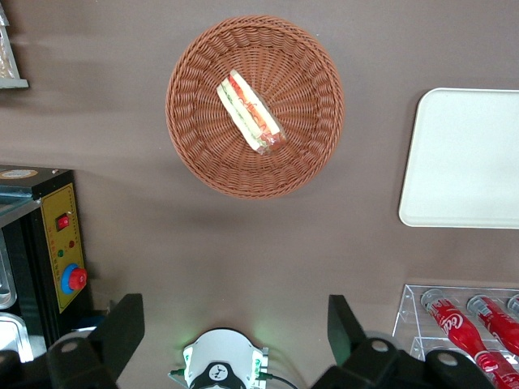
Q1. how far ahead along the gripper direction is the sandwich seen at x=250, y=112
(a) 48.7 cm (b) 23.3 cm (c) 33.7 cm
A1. c

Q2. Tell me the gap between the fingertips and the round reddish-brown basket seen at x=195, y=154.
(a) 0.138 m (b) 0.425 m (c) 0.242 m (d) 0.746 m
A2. b

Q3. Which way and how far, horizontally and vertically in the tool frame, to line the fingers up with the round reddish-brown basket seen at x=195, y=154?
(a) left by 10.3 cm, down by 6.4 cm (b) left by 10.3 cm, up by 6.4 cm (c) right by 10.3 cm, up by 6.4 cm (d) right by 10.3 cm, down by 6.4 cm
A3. b

